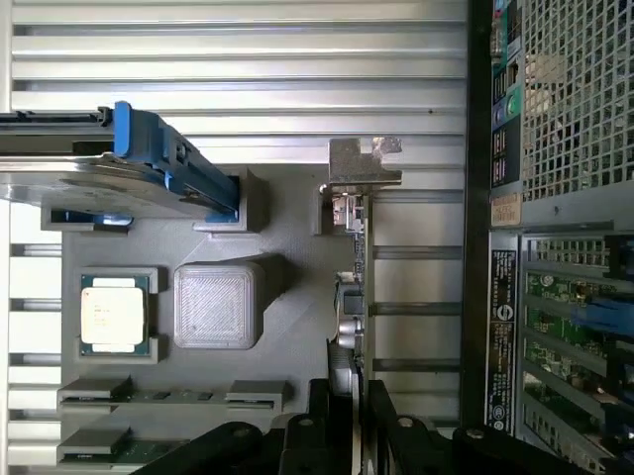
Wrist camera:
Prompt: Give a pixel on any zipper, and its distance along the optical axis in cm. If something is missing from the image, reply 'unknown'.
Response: unknown

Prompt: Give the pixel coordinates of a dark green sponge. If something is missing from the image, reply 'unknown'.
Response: unknown

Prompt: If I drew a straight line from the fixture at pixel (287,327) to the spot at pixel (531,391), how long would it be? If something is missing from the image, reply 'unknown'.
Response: About 16.0 cm

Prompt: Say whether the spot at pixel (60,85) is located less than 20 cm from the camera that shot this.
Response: No

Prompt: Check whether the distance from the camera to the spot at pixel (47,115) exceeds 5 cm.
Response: Yes

